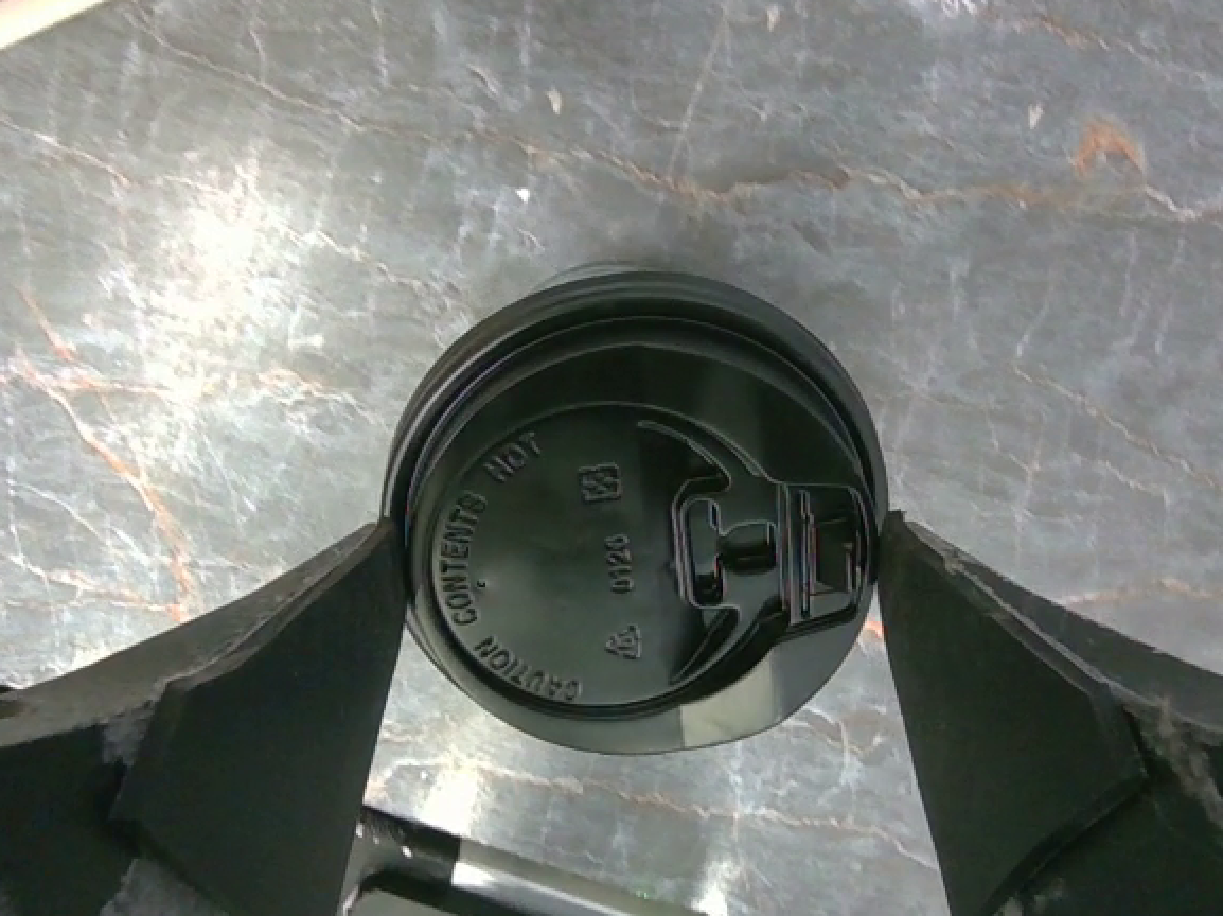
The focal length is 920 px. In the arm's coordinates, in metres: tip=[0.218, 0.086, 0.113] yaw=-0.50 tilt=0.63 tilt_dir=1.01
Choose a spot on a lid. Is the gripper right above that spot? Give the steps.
Lid: pixel (639, 482)
Where the gripper would land: (640, 536)
Error right in the image ≈ 0.000 m
Error up in the image ≈ 0.009 m
Image right, in the arm's axes = (cos(yaw), sin(yaw)) = (cos(-0.50), sin(-0.50)) = (0.878, -0.479)
Image up, in the arm's axes = (-sin(yaw), cos(yaw)) = (0.479, 0.878)
Move = error right × image right + error up × image up = 0.000 × (0.878, -0.479) + 0.009 × (0.479, 0.878) = (0.004, 0.008) m
Target = tip + move = (0.218, 0.086) + (0.004, 0.008) = (0.222, 0.094) m
Distance to move = √(0.004² + 0.008²) = 0.009 m
Lined up (within 0.02 m)? 0.009 < 0.02, so yes
